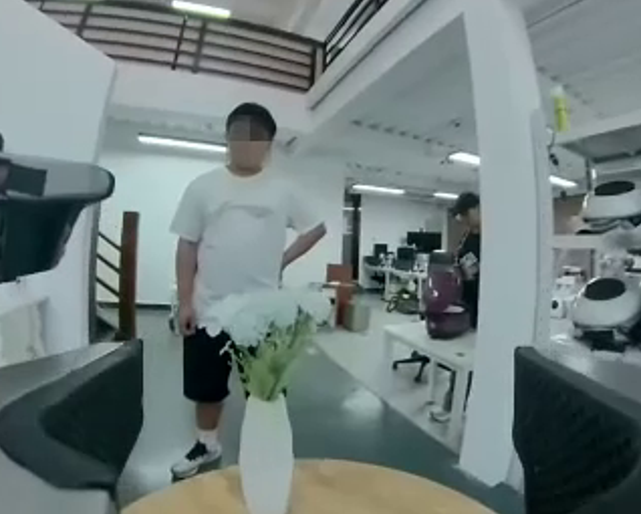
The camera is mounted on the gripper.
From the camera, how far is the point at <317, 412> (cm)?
198.4 centimeters
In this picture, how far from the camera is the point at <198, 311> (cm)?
119.0 centimeters
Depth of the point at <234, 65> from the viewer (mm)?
2967 millimeters
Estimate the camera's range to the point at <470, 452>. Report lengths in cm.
131.5 centimeters
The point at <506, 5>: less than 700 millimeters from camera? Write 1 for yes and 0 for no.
0
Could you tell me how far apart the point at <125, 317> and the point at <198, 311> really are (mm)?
2051 millimeters
